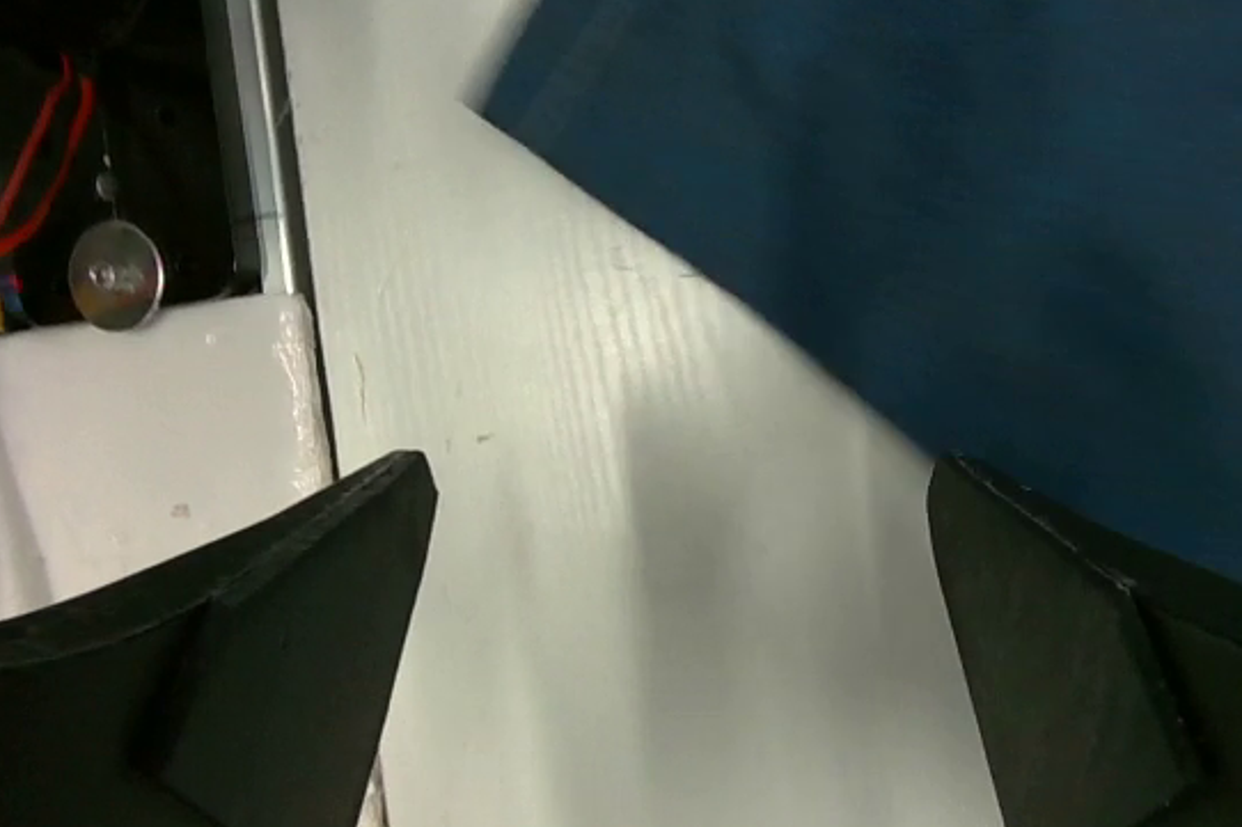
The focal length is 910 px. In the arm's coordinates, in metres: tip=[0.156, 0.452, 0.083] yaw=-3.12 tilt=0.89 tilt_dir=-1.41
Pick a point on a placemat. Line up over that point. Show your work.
Placemat: pixel (1050, 97)
Spot straight below the gripper: (734, 434)
Offset right in the picture ≈ 0.077 m
Offset up in the picture ≈ 0.080 m
Picture right, in the arm's axes = (cos(yaw), sin(yaw)) = (cos(-3.12), sin(-3.12)) = (-1.000, -0.022)
Picture up, in the arm's axes = (-sin(yaw), cos(yaw)) = (0.022, -1.000)
Move = offset right * picture right + offset up * picture up = 0.077 * (-1.000, -0.022) + 0.080 * (0.022, -1.000) = (-0.075, -0.082) m
Target = tip + move = (0.156, 0.452) + (-0.075, -0.082) = (0.081, 0.370) m
Length of the move = sqrt((-0.075)^2 + (-0.082)^2) = 0.111 m
Lined up before moving (within 0.02 m)? 0.111 >= 0.02, so no
